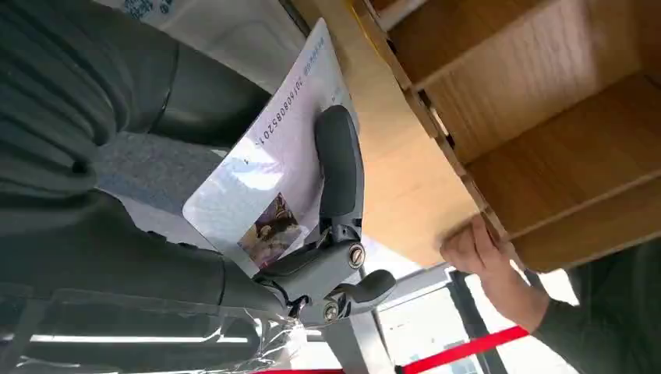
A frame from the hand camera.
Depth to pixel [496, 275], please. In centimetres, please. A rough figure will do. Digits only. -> 51
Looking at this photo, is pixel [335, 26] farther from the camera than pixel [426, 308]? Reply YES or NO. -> NO.
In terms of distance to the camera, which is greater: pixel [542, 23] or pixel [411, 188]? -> pixel [411, 188]
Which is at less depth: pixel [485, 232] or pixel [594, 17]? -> pixel [594, 17]
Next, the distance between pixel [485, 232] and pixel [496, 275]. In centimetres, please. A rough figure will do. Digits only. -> 9
